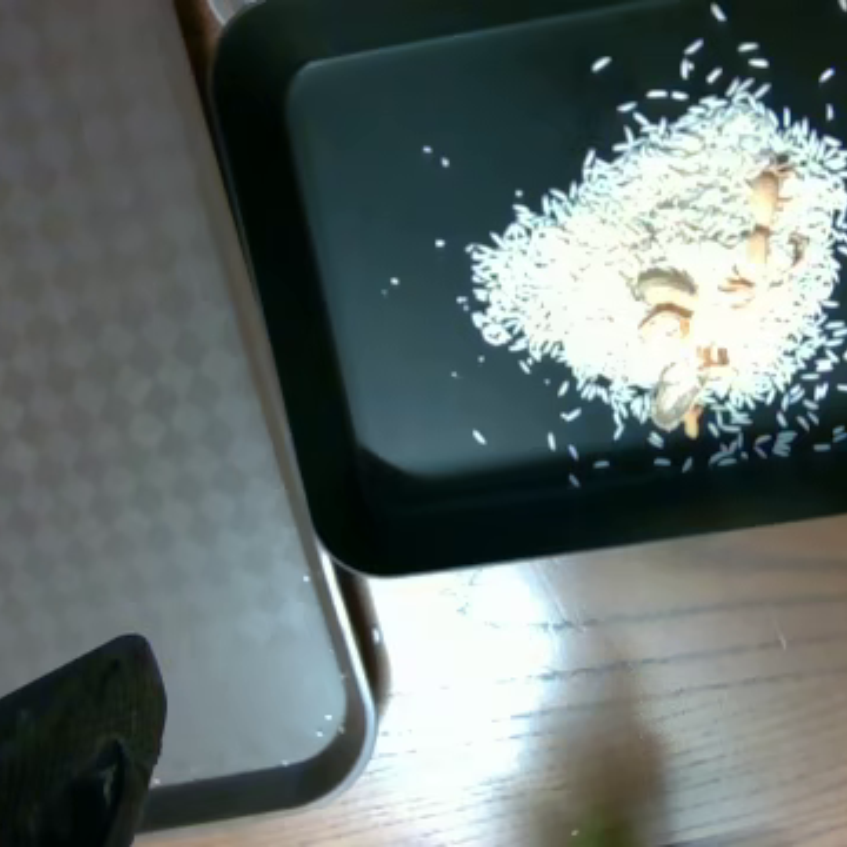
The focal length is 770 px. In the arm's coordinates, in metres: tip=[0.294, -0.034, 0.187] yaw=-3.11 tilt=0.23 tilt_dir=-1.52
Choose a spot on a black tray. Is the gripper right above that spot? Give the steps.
Black tray: at (391, 78)
Where the gripper would land: (528, 407)
Offset right in the picture ≈ -0.047 m
Offset up in the picture ≈ 0.117 m
Picture right, in the arm's axes = (cos(yaw), sin(yaw)) = (cos(-3.11), sin(-3.11)) = (-1.000, -0.032)
Picture up, in the arm's axes = (-sin(yaw), cos(yaw)) = (0.032, -1.000)
Move = offset right · picture right + offset up · picture up = -0.047 · (-1.000, -0.032) + 0.117 · (0.032, -1.000) = (0.051, -0.115) m
Goal = tip + move = (0.294, -0.034) + (0.051, -0.115) = (0.345, -0.149) m
Distance to move = √(0.051² + (-0.115)²) = 0.126 m
Lined up (within 0.02 m)? 0.126 ≥ 0.02, so no
